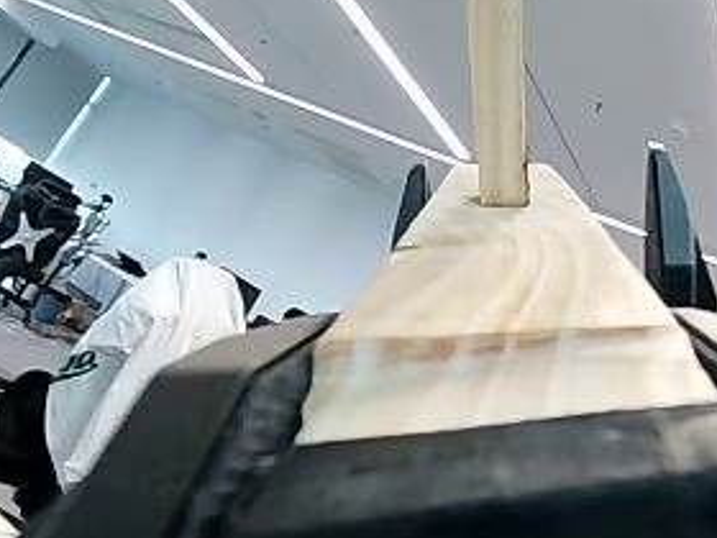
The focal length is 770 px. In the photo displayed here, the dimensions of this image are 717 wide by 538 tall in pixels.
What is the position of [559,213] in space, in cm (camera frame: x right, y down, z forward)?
(2.7, -0.7, 10.1)

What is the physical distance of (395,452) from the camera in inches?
2.55

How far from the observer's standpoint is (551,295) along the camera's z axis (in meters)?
0.083

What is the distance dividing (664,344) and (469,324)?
20 millimetres

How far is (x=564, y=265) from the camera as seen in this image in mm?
90

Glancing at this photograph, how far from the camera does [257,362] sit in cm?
7.6

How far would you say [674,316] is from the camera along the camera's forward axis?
82 mm

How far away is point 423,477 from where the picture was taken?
0.200ft

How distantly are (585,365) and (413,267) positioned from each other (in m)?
0.030

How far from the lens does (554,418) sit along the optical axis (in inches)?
2.58

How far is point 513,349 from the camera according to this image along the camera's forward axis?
0.244ft

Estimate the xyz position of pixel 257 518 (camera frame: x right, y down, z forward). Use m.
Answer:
(-0.008, 0.019, 0.062)

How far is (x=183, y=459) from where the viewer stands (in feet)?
0.217

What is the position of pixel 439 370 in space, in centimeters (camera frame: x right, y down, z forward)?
(0.8, 1.0, 7.3)
